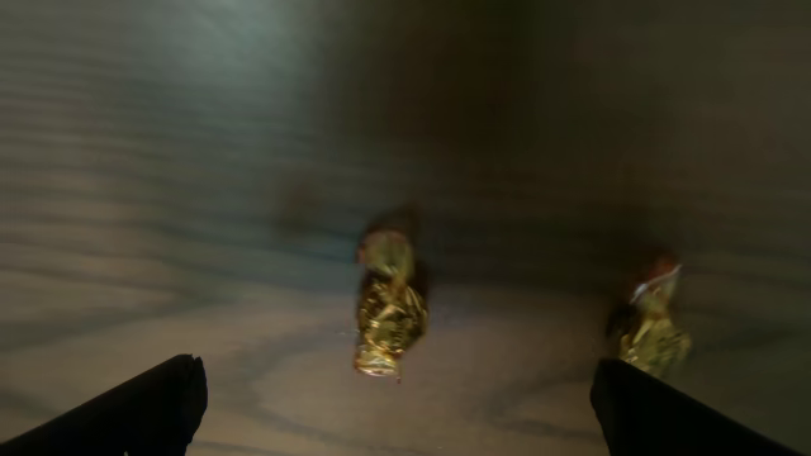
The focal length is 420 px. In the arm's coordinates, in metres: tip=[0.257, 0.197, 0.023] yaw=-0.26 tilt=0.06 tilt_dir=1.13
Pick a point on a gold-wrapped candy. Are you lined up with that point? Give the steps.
Gold-wrapped candy: at (393, 310)
Going straight down, the gripper lands at: (405, 284)
Gap right in the image ≈ -0.004 m
Gap up in the image ≈ -0.007 m
Image right, in the arm's axes = (cos(yaw), sin(yaw)) = (cos(-0.26), sin(-0.26)) = (0.966, -0.257)
Image up, in the arm's axes = (-sin(yaw), cos(yaw)) = (0.257, 0.966)
Move = gap right · image right + gap up · image up = -0.004 · (0.966, -0.257) + (-0.007) · (0.257, 0.966) = (-0.006, -0.006) m
New position = tip + move = (0.257, 0.197) + (-0.006, -0.006) = (0.251, 0.191) m
Distance to move = √((-0.006)² + (-0.006)²) = 0.008 m
Lined up (within 0.02 m)? 0.008 < 0.02, so yes
